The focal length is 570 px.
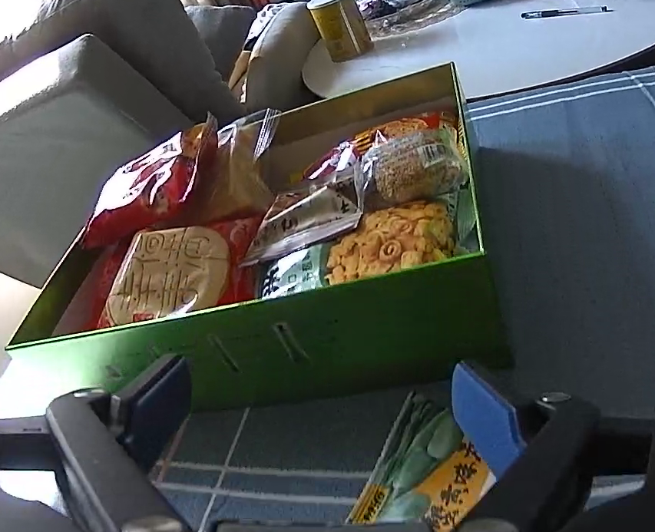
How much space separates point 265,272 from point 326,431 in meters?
0.097

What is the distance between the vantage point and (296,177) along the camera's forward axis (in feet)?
1.367

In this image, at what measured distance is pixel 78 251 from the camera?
37.0cm

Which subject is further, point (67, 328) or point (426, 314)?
point (67, 328)

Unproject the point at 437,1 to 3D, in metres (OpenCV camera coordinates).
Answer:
(0.211, -0.500, 0.992)

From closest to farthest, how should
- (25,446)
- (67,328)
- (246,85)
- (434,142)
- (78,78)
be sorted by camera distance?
(25,446) < (434,142) < (67,328) < (78,78) < (246,85)

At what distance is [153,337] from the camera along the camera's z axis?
262 mm

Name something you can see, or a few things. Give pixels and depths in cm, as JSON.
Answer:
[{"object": "grey sofa", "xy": [47, 104], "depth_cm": 53.8}, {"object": "round white table", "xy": [530, 35], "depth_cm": 75.2}, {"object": "yellow can", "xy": [340, 21], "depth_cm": 91.4}, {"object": "green-yellow packet", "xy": [431, 480], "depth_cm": 20.4}]

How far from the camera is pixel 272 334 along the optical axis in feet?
0.811

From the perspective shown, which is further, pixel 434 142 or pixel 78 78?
pixel 78 78

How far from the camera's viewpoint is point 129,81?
590 mm

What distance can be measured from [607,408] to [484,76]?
596 mm

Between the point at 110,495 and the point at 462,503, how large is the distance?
15.7cm

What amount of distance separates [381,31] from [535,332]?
87.6 centimetres

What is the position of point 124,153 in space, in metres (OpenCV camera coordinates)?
(-0.237, -0.130, 0.628)

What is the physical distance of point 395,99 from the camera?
37.8cm

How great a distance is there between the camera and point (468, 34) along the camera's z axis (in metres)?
0.841

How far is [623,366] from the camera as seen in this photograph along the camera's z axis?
21.6 cm
